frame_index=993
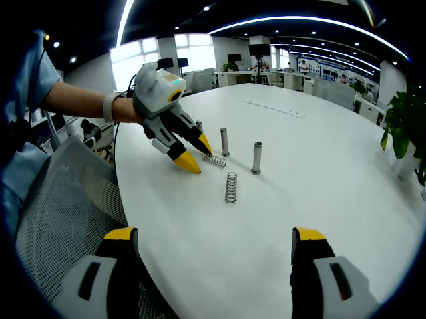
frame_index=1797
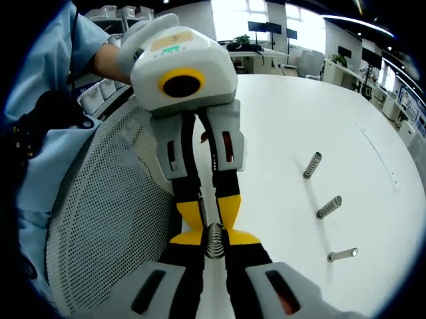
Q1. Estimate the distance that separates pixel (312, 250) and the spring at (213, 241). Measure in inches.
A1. 6.5 inches

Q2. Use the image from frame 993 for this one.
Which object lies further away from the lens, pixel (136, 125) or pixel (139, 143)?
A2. pixel (136, 125)

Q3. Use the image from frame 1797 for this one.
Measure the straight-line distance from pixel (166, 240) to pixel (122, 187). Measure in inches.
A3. 4.6 inches

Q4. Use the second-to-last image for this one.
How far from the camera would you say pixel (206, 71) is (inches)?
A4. 97.6 inches

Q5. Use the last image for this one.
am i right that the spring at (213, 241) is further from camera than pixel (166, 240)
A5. no

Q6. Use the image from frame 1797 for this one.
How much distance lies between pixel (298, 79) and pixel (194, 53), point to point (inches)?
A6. 31.5 inches

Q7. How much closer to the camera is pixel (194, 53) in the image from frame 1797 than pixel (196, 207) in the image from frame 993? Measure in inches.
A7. 5.7 inches

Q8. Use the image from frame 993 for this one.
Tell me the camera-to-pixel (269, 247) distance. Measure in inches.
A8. 5.5 inches

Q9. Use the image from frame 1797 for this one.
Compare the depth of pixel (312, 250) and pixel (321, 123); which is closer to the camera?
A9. pixel (312, 250)

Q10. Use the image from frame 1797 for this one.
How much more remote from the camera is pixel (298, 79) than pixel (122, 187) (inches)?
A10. 14.9 inches

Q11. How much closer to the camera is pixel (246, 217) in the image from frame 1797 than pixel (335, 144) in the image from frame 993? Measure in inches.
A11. 3.4 inches

